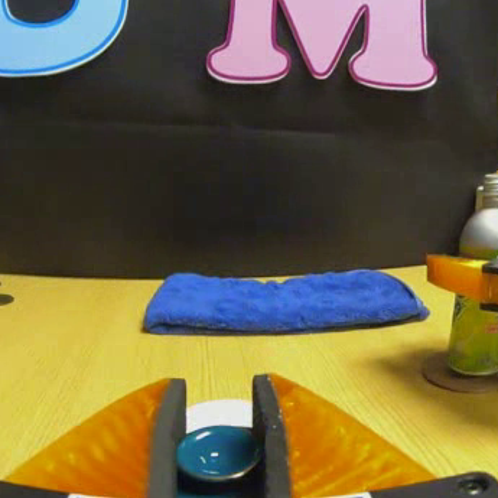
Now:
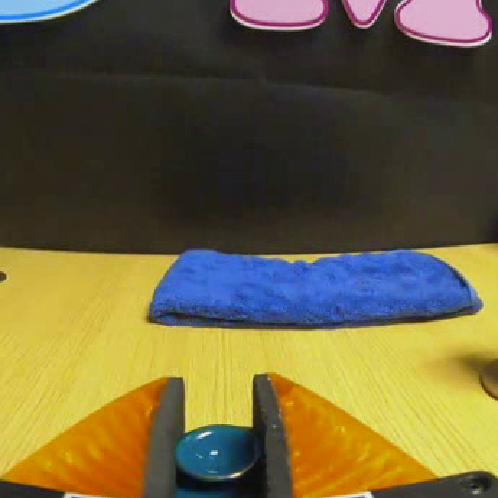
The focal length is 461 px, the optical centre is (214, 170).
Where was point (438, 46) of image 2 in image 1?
[388, 92]
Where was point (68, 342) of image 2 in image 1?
[76, 350]
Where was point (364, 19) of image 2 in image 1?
[322, 71]
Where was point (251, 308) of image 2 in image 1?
[230, 318]
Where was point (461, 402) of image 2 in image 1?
[414, 396]
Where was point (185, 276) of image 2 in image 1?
[173, 294]
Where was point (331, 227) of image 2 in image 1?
[297, 252]
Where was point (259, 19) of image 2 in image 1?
[231, 74]
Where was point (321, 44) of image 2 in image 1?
[285, 93]
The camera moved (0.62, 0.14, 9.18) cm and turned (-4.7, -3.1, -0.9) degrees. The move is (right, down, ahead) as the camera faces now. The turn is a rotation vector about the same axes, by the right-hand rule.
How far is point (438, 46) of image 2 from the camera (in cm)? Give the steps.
In image 1: (388, 92)
Lens distortion: too large to triangulate
Depth ≈ 55.3 cm
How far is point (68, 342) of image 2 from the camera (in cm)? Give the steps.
In image 1: (76, 350)
Lens distortion: too large to triangulate
Depth ≈ 38.4 cm
